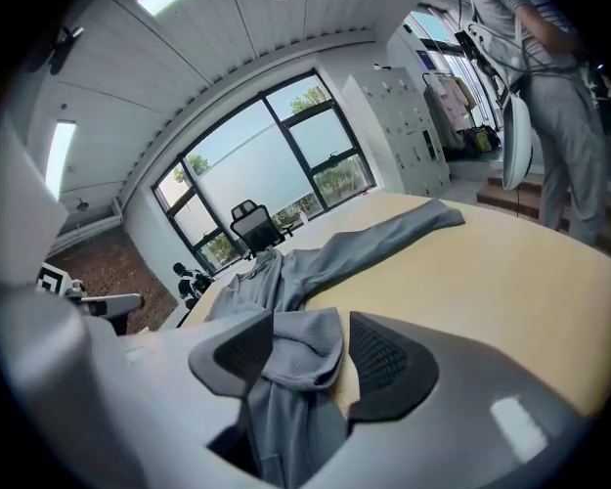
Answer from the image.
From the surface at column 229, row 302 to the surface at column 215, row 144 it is 2617 millimeters.
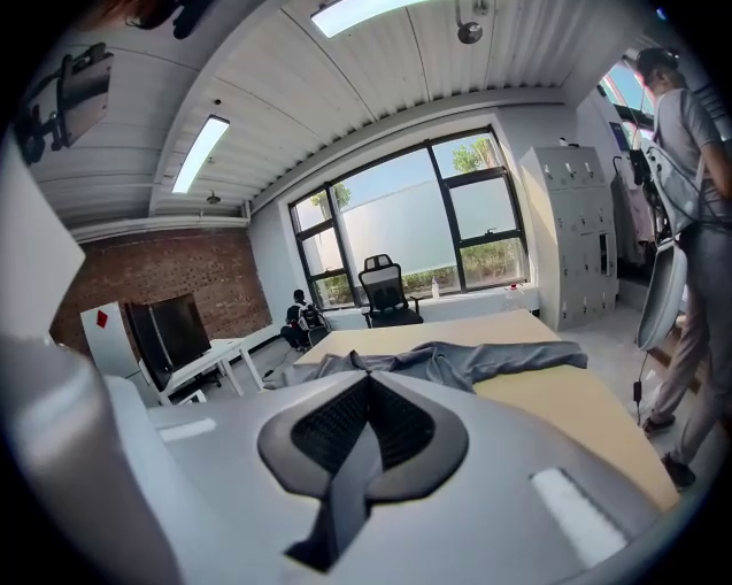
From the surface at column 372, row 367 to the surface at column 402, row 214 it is 2245 millimeters.
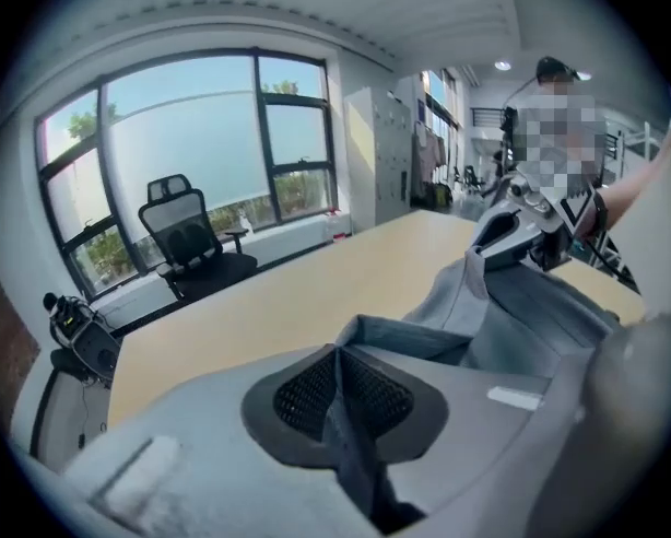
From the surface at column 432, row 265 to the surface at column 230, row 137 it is 2068 millimeters.
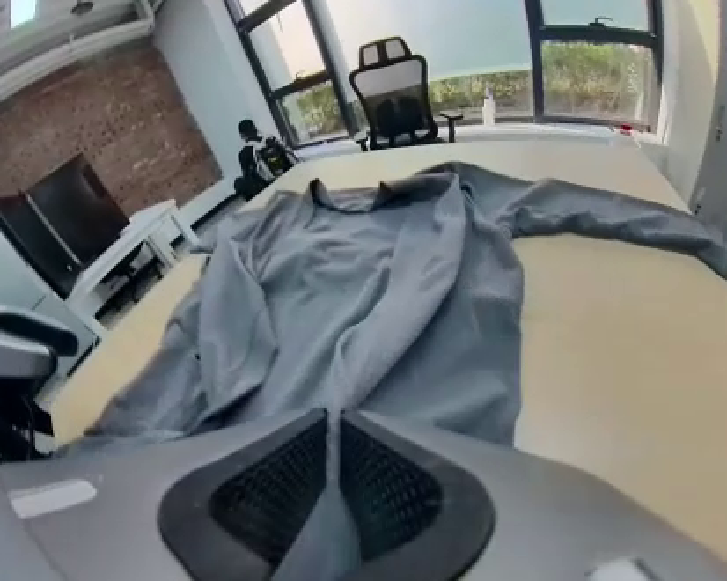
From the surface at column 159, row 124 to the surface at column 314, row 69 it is 1981 millimeters.
